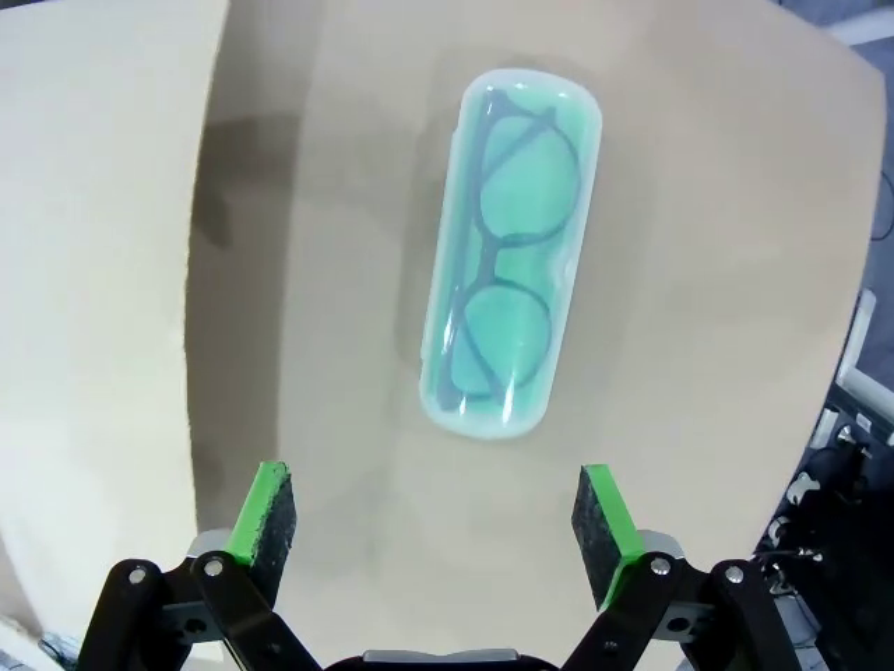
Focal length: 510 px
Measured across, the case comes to 6.2 cm.
